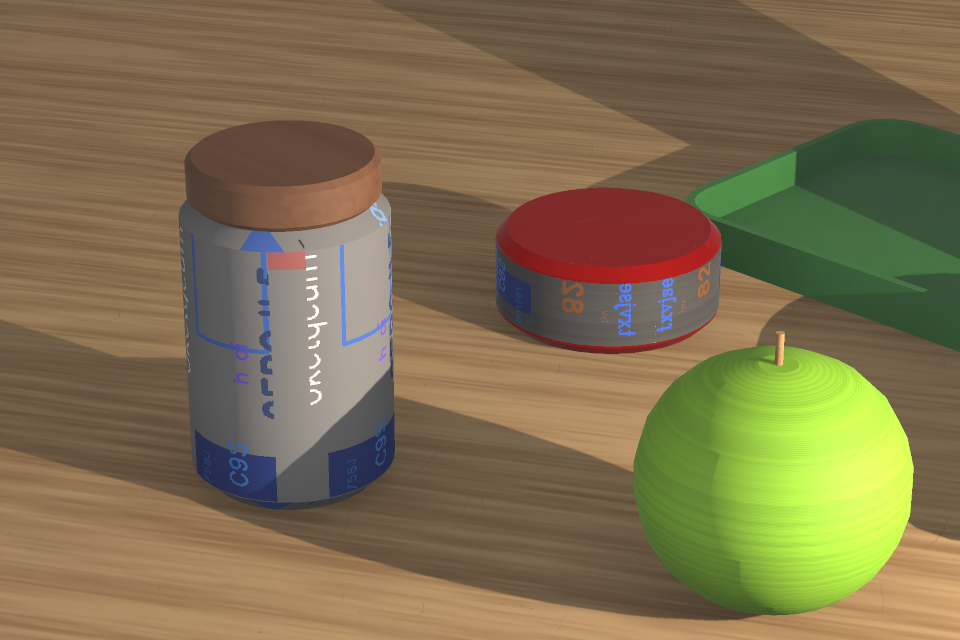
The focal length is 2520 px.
the jar near <288, 313> depth from viewpoint = 78.7 cm
point <873, 544> depth from viewpoint = 73.4 cm
point <173, 558> depth from viewpoint = 79.6 cm
the can near <608, 270> depth from viewpoint = 91.5 cm
point <231, 466> depth from viewpoint = 81.6 cm
point <850, 542> depth from viewpoint = 72.8 cm
point <242, 422> compared to point <26, 167>, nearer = point <242, 422>
distance camera to point <918, 474> = 84.5 cm
